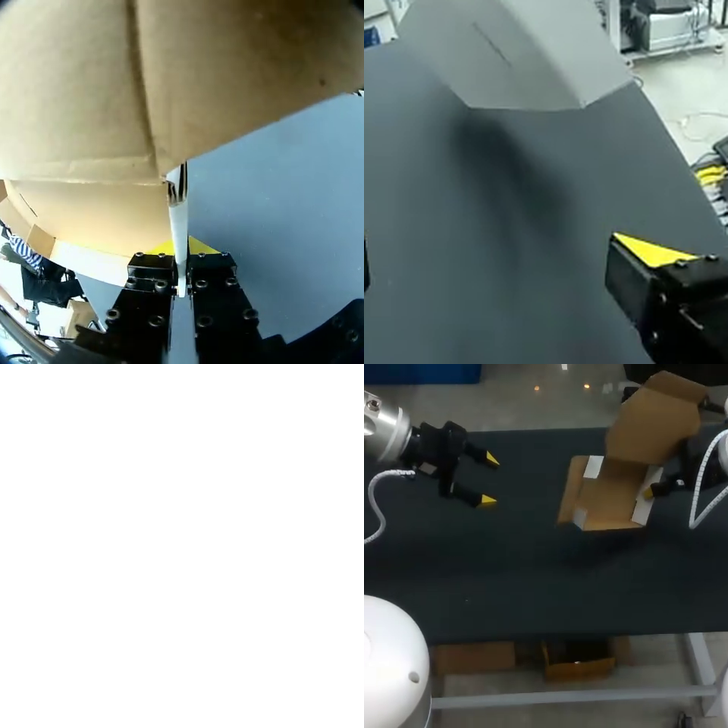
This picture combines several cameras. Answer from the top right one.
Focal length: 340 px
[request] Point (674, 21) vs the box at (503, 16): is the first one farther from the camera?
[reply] yes
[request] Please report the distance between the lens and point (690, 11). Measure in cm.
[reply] around 155 centimetres
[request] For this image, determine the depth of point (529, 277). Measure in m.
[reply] around 0.33 metres
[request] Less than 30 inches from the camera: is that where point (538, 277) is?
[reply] yes
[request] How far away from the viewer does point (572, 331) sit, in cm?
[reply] around 30 centimetres
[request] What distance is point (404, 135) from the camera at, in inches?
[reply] around 19 inches
